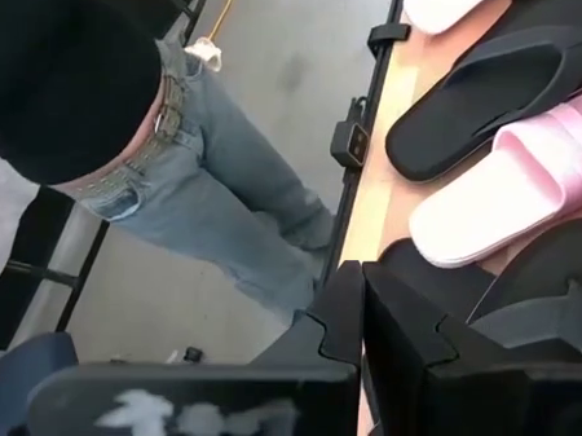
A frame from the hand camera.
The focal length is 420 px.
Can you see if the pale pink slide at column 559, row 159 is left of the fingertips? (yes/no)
no

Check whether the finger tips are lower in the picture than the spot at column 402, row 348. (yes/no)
No.

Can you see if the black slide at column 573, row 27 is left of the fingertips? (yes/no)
no

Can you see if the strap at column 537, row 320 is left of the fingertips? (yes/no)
no

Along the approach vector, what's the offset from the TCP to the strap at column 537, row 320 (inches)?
The strap at column 537, row 320: 5.7 inches.

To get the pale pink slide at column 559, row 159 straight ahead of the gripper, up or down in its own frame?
Move down.

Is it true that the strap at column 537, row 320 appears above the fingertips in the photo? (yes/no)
No.

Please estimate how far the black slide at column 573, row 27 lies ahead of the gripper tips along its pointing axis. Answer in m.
Approx. 0.325 metres.

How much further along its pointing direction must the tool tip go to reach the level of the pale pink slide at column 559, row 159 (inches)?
Roughly 10.9 inches.

